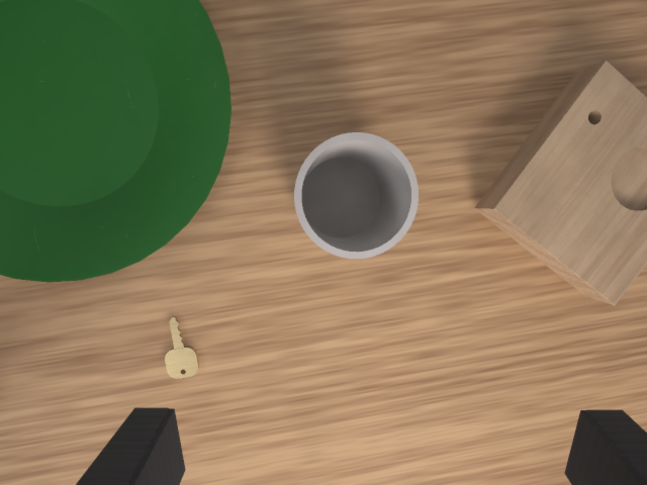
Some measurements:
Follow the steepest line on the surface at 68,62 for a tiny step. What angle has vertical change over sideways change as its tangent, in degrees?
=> 0 degrees
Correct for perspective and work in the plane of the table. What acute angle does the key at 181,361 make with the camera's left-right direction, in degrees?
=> 82 degrees
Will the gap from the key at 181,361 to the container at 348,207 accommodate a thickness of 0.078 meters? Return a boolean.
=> true
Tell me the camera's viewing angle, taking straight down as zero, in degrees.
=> 8 degrees
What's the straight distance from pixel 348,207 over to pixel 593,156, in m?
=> 0.179 meters
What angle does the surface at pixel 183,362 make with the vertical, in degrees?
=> 90 degrees
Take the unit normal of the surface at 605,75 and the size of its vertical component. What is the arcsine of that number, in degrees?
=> 90 degrees
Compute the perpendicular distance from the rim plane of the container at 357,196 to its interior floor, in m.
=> 0.073 meters
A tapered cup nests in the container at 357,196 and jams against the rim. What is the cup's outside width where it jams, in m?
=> 0.063 meters
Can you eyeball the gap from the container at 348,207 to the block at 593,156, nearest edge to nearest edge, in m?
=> 0.071 meters
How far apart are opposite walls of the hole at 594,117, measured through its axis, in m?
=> 0.010 meters
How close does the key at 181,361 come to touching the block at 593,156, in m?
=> 0.244 meters
